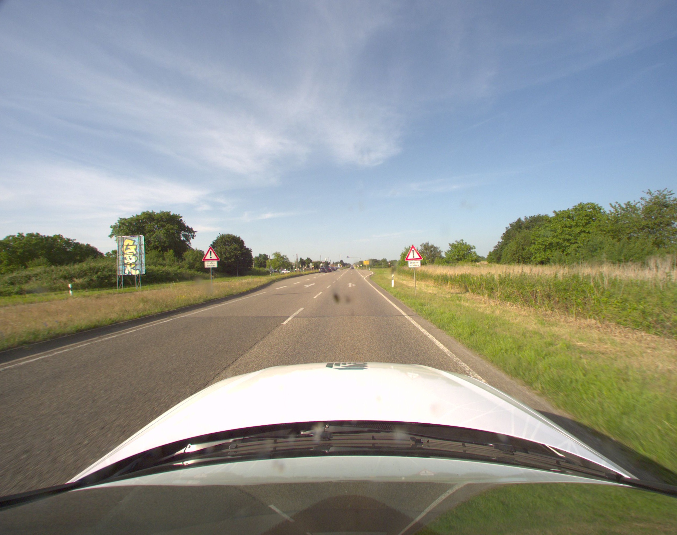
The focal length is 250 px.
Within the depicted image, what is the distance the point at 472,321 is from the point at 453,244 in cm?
7073

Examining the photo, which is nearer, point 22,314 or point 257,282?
point 22,314

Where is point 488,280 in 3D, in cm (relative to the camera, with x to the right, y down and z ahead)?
(746, 72, 1299)

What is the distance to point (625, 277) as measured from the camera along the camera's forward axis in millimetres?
8470

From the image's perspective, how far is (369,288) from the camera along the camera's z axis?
17.7m

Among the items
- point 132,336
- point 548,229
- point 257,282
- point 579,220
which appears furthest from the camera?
point 548,229

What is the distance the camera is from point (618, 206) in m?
36.1

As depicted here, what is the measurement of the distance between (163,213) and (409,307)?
66628 mm

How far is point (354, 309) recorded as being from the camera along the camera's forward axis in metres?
8.90

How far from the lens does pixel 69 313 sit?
652cm

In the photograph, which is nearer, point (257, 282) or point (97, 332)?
point (97, 332)

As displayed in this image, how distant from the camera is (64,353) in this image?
4593mm

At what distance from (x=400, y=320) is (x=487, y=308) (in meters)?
3.66

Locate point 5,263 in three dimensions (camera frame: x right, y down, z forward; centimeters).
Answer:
(-6059, -35, 4540)

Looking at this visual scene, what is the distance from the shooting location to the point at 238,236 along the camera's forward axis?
64.7 meters

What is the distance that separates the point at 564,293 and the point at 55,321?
13992 millimetres

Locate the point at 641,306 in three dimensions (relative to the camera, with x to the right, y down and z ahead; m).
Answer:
(7.48, 0.99, 6.35)

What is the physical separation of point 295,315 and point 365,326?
2.53 m

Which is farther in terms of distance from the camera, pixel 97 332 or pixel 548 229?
pixel 548 229

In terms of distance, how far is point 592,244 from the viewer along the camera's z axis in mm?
31588

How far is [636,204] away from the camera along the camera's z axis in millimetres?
35230

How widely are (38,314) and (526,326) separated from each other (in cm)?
1200

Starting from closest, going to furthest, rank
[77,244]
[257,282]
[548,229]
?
[257,282], [548,229], [77,244]
